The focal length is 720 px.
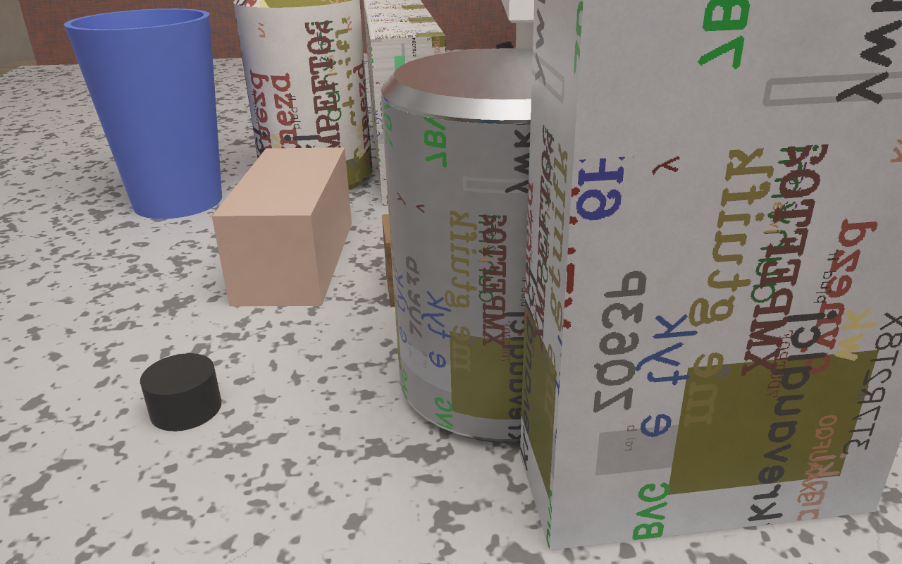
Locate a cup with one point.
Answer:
(155, 104)

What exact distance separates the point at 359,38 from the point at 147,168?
0.134 m

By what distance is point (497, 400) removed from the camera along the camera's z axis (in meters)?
0.219

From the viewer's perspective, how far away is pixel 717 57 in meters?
0.135

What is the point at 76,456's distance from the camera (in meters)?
0.230

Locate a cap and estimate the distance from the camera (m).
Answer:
(181, 392), 0.234 m

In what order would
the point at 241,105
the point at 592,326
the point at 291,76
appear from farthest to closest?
the point at 241,105 → the point at 291,76 → the point at 592,326

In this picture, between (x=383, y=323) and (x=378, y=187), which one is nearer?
(x=383, y=323)

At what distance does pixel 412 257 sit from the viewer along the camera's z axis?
0.211 meters

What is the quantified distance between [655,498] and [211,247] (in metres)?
0.259

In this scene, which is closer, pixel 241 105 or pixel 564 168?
pixel 564 168

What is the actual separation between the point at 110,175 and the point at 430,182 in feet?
1.133

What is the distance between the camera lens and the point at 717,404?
17.6cm

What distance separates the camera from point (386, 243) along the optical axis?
0.295m

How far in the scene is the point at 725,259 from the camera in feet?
0.513

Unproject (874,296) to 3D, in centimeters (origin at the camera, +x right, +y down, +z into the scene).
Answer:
(9.7, 0.3, 16.6)

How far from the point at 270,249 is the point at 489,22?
0.639 metres

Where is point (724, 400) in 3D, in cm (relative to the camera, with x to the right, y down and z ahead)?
(6.6, 2.9, 17.5)

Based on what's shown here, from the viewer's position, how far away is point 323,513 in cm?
20.7
